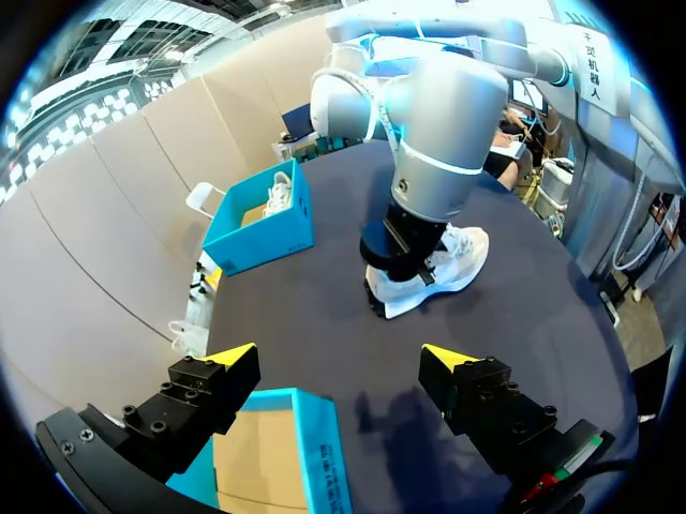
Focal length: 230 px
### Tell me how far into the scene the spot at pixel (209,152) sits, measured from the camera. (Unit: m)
2.110

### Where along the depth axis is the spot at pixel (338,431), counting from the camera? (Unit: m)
0.308

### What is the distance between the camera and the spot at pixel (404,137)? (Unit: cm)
20.5

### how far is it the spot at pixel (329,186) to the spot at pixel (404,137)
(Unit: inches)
25.6

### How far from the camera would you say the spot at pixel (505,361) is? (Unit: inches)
11.6

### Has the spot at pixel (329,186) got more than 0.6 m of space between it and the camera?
Yes.

